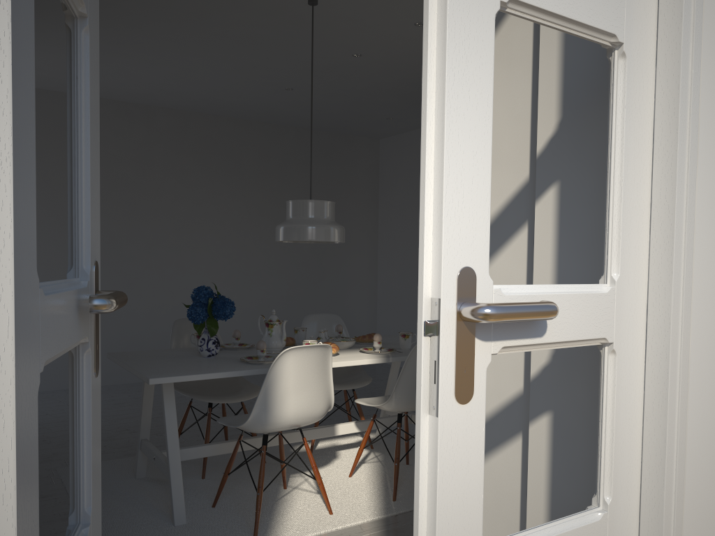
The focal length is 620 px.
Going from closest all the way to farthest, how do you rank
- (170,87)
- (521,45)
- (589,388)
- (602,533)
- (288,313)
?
(602,533) → (589,388) → (521,45) → (170,87) → (288,313)

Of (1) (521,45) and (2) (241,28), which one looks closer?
(1) (521,45)

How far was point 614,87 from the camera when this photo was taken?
3.88ft

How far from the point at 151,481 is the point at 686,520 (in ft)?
8.62

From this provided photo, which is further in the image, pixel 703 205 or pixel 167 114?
pixel 167 114

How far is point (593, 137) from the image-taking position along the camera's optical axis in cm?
143

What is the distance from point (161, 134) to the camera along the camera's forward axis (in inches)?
228

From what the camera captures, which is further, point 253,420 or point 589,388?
point 253,420

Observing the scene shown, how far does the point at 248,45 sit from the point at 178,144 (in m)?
2.03

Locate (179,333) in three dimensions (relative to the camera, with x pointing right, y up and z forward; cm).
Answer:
(-103, -24, 357)

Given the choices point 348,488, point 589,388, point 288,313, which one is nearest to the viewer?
point 589,388

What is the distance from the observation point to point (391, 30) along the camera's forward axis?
12.5 feet

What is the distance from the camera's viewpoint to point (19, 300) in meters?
0.70

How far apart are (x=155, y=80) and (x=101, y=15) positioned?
130 centimetres

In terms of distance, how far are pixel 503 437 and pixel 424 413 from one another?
838mm

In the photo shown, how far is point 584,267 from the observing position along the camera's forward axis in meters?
1.45

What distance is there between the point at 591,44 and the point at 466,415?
96cm

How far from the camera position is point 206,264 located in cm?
608

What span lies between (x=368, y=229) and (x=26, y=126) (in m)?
6.43

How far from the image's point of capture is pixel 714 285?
128cm

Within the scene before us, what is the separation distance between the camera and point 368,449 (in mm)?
3768

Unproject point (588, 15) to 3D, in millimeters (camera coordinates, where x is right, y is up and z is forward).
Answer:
(413, 496, 1107)

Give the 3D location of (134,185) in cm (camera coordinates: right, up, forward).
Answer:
(-204, 97, 567)
